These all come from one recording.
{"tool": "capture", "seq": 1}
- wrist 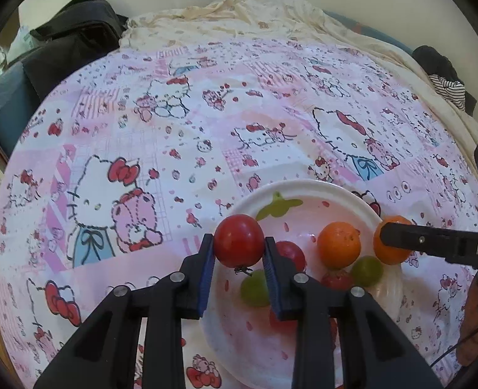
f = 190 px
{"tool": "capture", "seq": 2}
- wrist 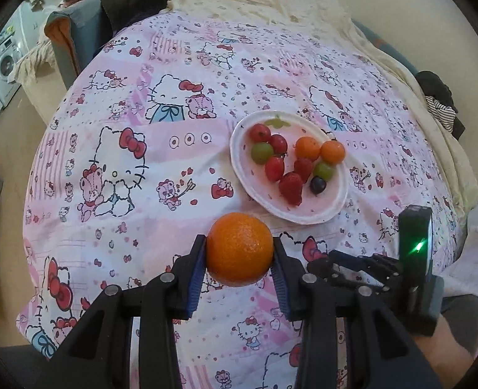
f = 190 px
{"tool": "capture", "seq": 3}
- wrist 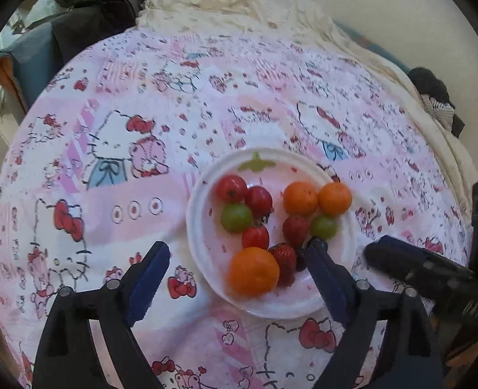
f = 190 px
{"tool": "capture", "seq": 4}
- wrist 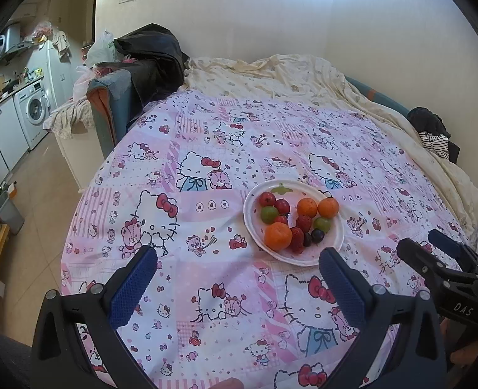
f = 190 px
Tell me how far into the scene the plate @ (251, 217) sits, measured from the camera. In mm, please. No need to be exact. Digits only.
333
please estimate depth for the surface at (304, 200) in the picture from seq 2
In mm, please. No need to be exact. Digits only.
269
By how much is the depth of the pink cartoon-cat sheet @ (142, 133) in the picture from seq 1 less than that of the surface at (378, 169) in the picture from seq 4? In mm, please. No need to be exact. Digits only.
288
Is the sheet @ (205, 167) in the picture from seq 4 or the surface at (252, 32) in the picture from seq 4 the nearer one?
sheet @ (205, 167) in the picture from seq 4
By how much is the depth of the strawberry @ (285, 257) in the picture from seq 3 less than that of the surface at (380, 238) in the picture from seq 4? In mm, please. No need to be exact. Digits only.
162
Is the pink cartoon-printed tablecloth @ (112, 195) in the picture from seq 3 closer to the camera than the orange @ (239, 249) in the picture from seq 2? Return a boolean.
false
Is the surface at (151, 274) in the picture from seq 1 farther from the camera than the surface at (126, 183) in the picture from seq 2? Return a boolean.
false
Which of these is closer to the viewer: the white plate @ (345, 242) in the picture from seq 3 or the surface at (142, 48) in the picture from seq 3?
white plate @ (345, 242) in the picture from seq 3
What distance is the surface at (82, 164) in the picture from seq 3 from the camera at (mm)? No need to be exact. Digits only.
168
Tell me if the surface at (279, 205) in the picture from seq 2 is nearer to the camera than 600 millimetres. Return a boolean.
true
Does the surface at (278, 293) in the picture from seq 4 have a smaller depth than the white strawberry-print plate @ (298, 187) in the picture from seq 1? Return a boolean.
false
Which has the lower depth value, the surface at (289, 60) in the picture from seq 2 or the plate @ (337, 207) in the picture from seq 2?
plate @ (337, 207) in the picture from seq 2
